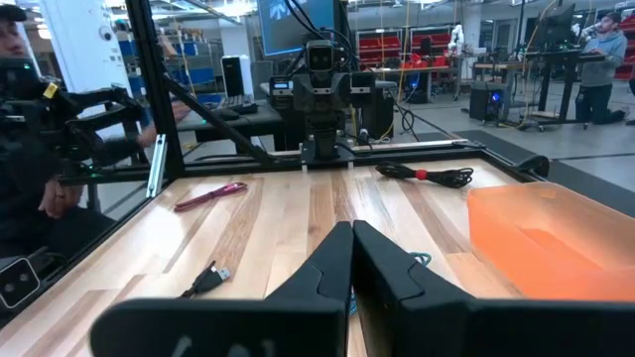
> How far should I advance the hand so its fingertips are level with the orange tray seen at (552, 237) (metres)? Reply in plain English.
The orange tray seen at (552, 237) lies ahead of the gripper tips, along the gripper axis, by 0.27 m.
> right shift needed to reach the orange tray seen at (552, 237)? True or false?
true
